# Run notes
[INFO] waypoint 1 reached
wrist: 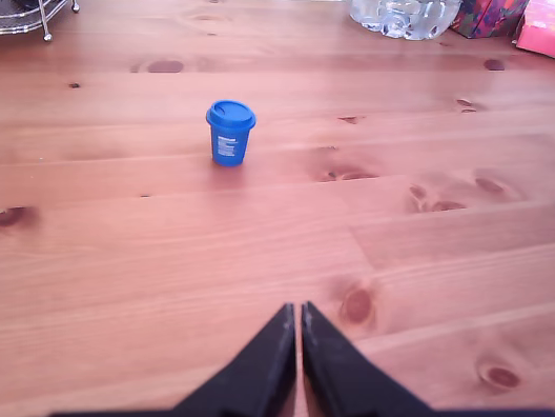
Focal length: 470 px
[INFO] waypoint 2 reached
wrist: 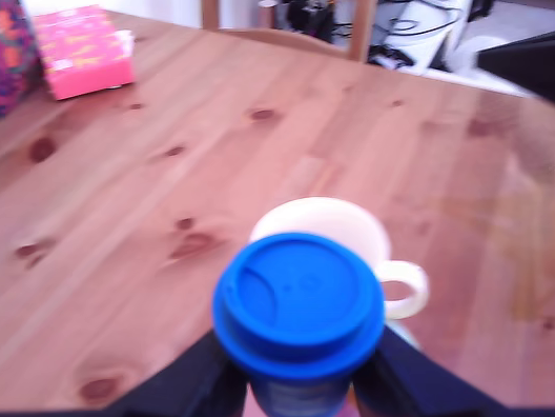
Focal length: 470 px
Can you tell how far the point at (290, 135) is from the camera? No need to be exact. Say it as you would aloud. fifty centimetres
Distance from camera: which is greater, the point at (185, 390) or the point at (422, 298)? the point at (422, 298)
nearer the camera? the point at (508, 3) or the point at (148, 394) the point at (148, 394)
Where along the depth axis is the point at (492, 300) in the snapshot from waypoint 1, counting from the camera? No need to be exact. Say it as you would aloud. twenty-seven centimetres
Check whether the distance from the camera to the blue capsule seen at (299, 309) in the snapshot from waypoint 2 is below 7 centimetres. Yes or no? no
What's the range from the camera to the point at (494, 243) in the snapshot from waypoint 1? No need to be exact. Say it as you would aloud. thirty-one centimetres
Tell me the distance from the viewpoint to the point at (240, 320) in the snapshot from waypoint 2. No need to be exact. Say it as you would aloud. eight centimetres
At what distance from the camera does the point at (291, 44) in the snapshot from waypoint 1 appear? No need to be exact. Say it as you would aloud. forty-six centimetres
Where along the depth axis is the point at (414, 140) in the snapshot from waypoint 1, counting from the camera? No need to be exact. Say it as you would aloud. thirty-eight centimetres
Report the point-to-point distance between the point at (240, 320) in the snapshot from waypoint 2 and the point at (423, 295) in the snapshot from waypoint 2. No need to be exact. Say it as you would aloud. twenty-four centimetres
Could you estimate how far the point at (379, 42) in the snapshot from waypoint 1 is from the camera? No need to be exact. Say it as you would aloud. forty-nine centimetres
